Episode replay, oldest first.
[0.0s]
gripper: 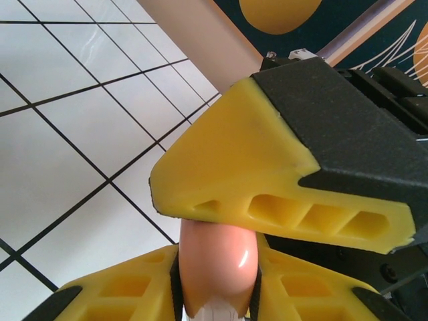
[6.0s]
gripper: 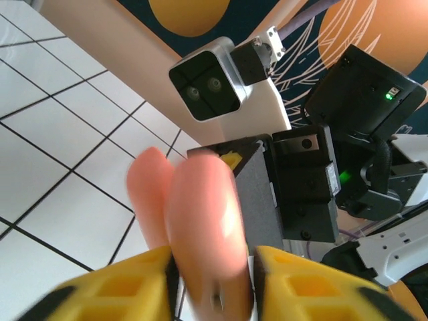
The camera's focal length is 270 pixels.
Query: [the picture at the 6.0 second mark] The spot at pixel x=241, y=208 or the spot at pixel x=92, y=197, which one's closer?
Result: The spot at pixel x=241, y=208.
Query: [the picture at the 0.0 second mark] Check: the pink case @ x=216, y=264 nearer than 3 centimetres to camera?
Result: No.
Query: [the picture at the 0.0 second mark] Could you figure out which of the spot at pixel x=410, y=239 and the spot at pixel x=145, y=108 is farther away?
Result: The spot at pixel x=145, y=108.
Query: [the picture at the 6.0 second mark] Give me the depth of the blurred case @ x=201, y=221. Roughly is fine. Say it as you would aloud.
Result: Seven centimetres.
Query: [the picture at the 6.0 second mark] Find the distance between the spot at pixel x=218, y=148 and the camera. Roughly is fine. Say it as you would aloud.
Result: Seventeen centimetres.
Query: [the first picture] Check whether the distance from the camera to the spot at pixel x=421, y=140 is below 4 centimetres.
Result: No.
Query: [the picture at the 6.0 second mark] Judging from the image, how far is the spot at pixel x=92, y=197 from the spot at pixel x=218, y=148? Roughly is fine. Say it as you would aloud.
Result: Twenty-three centimetres.
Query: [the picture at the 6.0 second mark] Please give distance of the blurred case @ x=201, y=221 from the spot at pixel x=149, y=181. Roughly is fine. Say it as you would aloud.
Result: Four centimetres.
